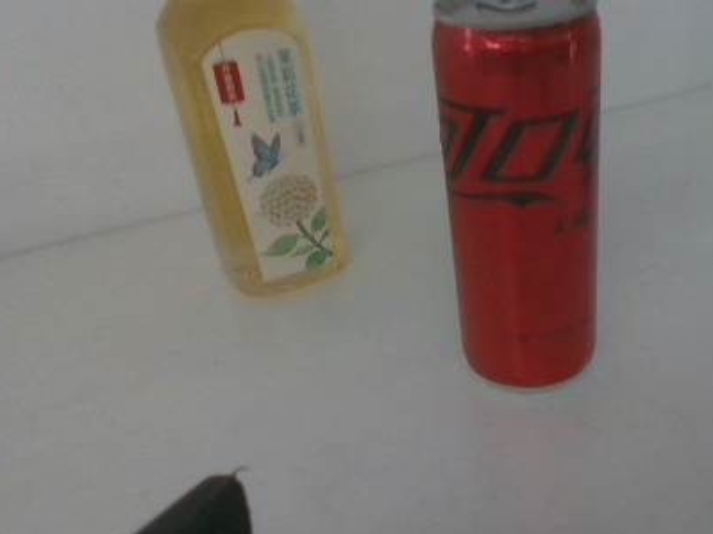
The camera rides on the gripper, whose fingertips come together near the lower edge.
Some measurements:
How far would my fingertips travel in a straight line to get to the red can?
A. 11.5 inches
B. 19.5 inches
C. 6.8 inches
C.
